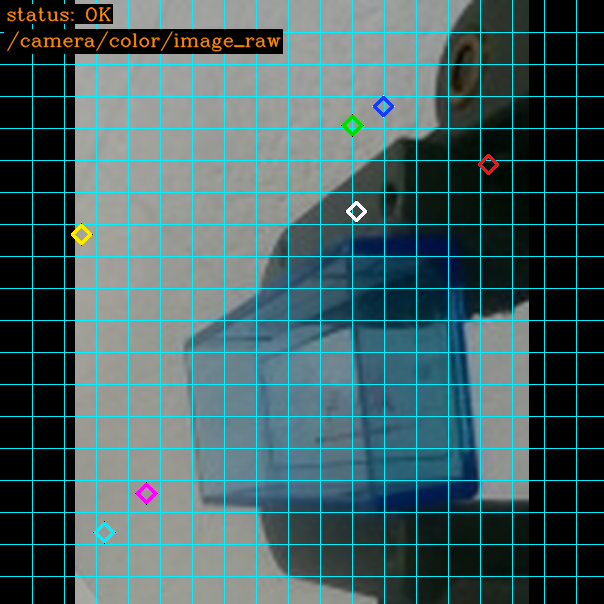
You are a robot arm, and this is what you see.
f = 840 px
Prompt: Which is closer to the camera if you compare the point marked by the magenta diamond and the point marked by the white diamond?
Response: The point marked by the white diamond is closer.

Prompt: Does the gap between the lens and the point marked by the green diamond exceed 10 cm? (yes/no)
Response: yes

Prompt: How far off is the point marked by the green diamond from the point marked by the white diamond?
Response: I get 12.2 cm.

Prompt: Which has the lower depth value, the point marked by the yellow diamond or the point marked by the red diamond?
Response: Closer: the point marked by the red diamond

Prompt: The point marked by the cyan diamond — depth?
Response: Maybe 24.2 cm.

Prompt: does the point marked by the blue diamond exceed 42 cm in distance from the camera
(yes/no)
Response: no

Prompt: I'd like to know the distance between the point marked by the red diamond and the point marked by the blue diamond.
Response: Around 12.3 cm.

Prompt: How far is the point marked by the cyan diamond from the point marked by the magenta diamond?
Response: Just about 2.2 cm.

